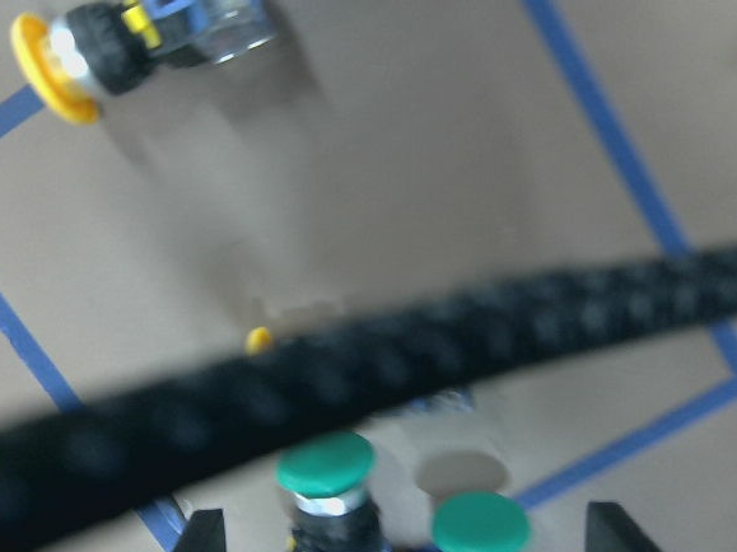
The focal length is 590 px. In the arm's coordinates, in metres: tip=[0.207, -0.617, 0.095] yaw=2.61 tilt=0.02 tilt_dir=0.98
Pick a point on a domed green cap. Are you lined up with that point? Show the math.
Domed green cap: pixel (480, 527)
Where the gripper would land: (385, 409)
Gap right in the picture ≈ 0.037 m
Gap up in the picture ≈ -0.043 m
Picture right, in the arm's axes = (cos(yaw), sin(yaw)) = (cos(2.61), sin(2.61)) = (-0.862, 0.507)
Picture up, in the arm's axes = (-sin(yaw), cos(yaw)) = (-0.507, -0.862)
Move = gap right * picture right + gap up * picture up = 0.037 * (-0.862, 0.507) + (-0.043) * (-0.507, -0.862) = (-0.010, 0.056) m
Goal = tip + move = (0.207, -0.617) + (-0.010, 0.056) = (0.197, -0.561) m
Distance to move = sqrt((-0.010)^2 + 0.056^2) = 0.057 m
Lined up (within 0.02 m)? 0.057 >= 0.02, so no
